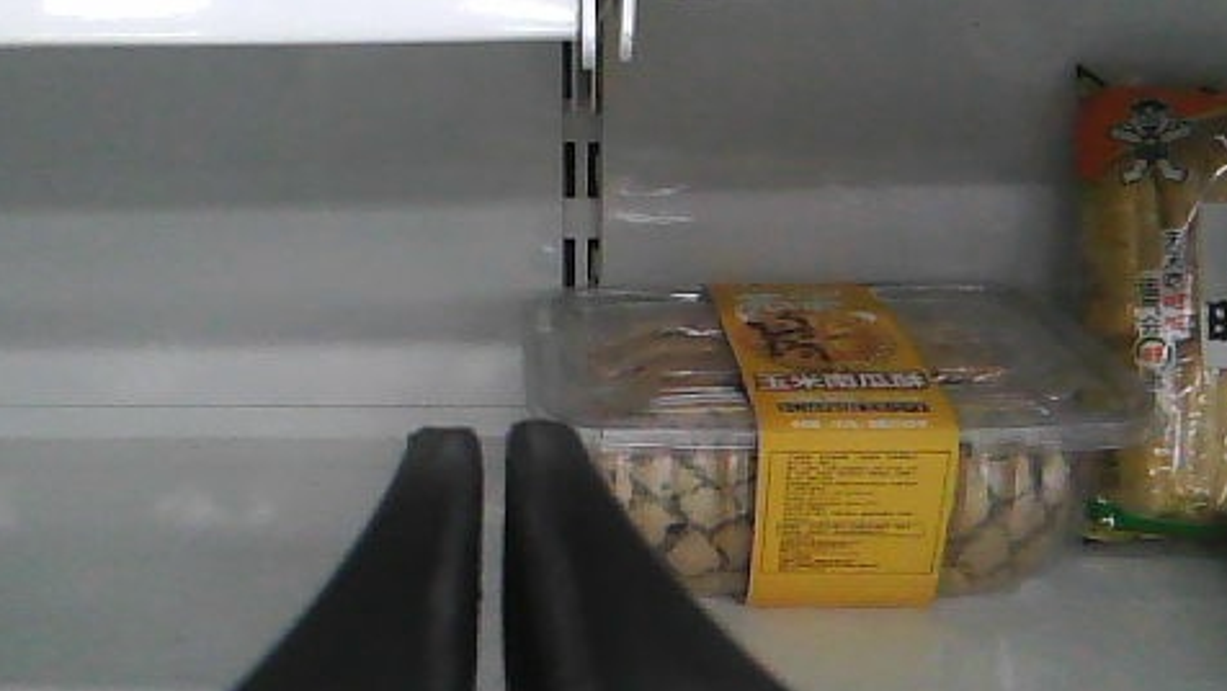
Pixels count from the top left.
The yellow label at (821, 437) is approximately 7.2 cm in width.
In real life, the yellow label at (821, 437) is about 14.7 cm long.
